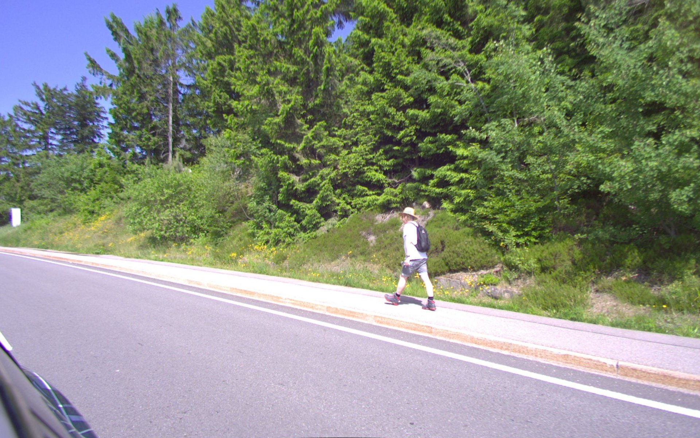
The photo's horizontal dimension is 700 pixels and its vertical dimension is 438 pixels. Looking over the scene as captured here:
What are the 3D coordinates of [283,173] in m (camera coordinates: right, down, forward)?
(-2.40, -1.69, 14.14)

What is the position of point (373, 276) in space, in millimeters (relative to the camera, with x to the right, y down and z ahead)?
(822, 1603, 10282)

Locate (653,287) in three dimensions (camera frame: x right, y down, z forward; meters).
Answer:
(5.21, 1.13, 6.13)

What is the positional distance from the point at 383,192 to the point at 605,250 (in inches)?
324

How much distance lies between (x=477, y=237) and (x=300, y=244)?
6.54 meters

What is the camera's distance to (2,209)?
5181cm

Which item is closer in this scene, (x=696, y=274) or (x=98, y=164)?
(x=696, y=274)

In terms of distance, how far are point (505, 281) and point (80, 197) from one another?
3873cm

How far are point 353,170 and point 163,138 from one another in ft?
82.0

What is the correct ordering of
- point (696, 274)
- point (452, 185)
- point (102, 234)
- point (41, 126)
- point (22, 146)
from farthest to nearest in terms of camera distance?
point (41, 126), point (22, 146), point (102, 234), point (452, 185), point (696, 274)

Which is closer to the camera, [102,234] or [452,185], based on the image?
[452,185]

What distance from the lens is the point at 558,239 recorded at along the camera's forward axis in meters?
8.25

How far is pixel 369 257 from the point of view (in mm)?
10772

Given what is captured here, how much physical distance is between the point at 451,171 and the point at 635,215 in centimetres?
475

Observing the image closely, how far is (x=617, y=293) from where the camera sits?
6424 millimetres

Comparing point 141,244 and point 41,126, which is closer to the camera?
point 141,244

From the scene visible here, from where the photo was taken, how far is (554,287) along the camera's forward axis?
701 centimetres

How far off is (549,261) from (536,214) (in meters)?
1.39

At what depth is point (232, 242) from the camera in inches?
634

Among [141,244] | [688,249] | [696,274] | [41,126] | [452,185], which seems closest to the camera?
[696,274]

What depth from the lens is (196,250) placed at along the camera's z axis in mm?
16801

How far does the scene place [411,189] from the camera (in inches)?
514

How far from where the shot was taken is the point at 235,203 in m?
20.7
